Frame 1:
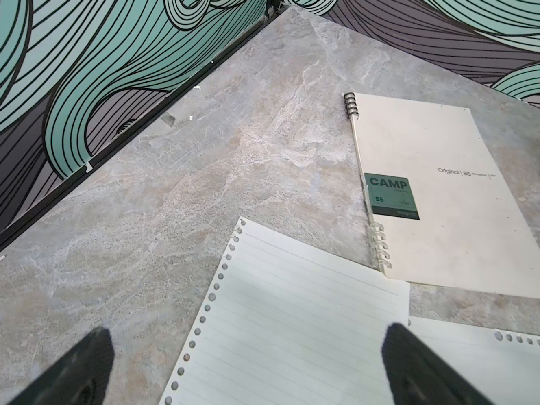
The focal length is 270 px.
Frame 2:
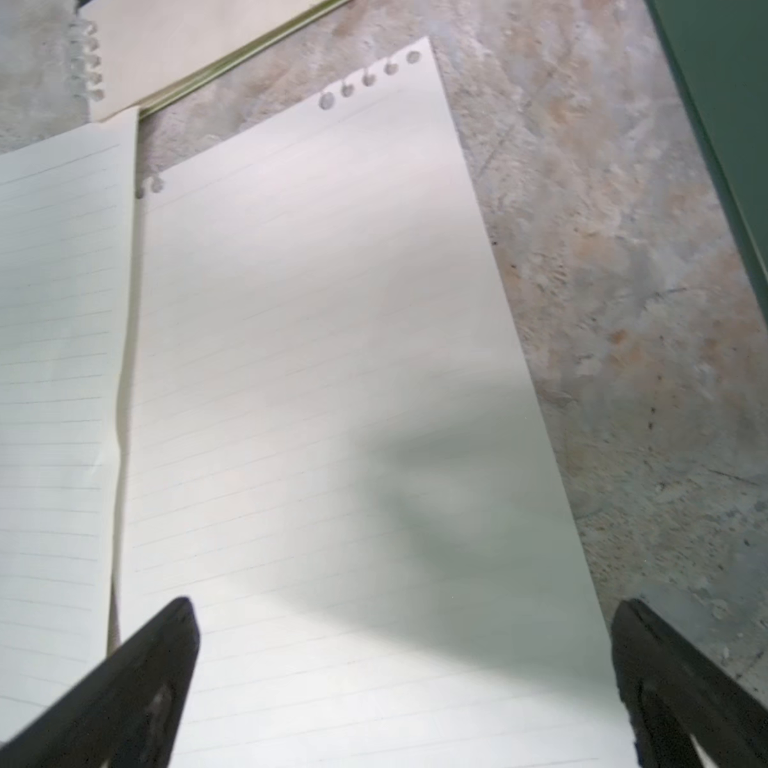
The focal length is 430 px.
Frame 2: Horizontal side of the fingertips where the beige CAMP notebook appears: left
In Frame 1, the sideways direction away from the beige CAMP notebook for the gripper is left.
